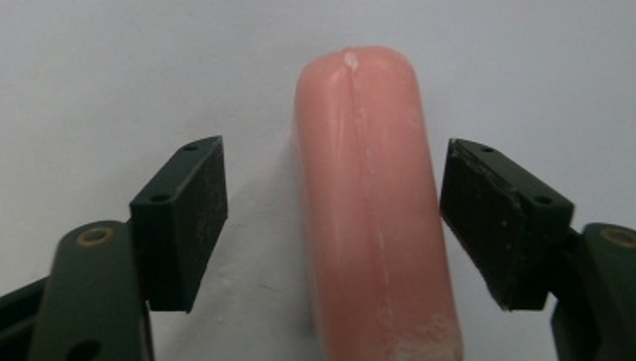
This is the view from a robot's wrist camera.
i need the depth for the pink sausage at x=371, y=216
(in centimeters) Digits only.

7.7

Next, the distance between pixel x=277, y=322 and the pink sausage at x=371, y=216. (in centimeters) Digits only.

6.5

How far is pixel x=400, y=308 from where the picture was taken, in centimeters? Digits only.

7.6

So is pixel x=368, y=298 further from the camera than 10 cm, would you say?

Nope

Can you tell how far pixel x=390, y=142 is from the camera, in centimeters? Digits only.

7.9

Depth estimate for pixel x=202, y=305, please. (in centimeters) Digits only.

12.2

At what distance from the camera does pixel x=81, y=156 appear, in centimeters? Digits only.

12.6

